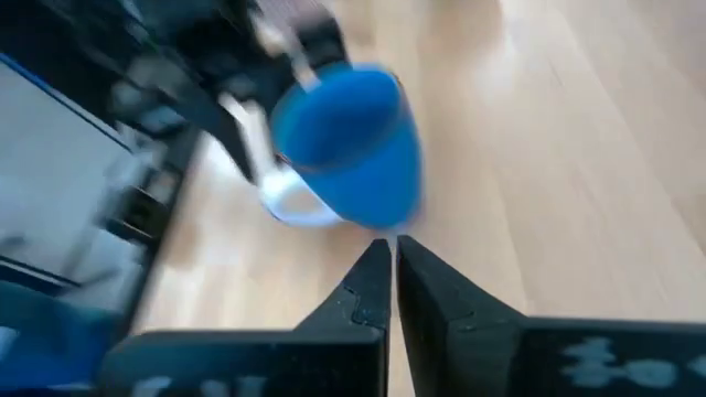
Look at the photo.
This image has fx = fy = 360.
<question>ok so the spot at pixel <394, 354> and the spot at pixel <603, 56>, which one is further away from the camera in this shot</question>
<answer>The spot at pixel <603, 56> sits farther back.</answer>
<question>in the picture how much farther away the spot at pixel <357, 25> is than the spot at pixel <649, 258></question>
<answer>Approximately 256 mm.</answer>
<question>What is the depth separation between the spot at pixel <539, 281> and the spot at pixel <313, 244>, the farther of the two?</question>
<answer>About 77 mm further away.</answer>
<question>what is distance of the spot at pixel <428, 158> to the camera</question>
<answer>The spot at pixel <428, 158> sits about 296 mm away.</answer>
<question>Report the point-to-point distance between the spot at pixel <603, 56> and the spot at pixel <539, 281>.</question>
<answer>Approximately 201 mm.</answer>
